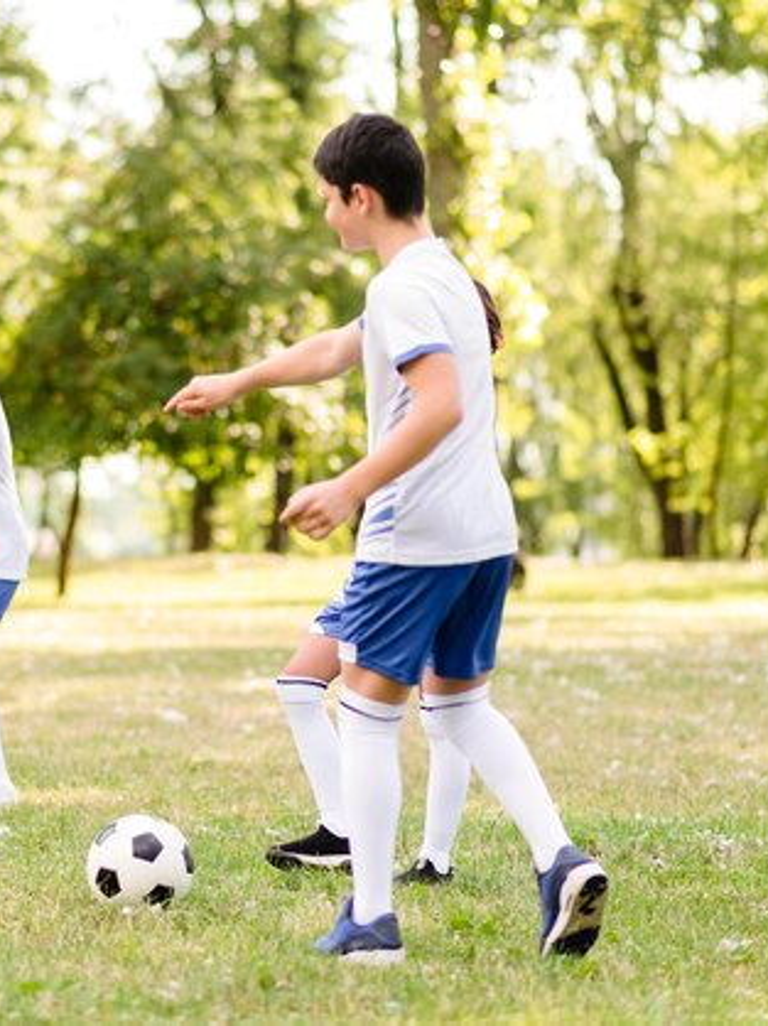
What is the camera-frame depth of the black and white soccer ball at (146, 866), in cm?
593.4
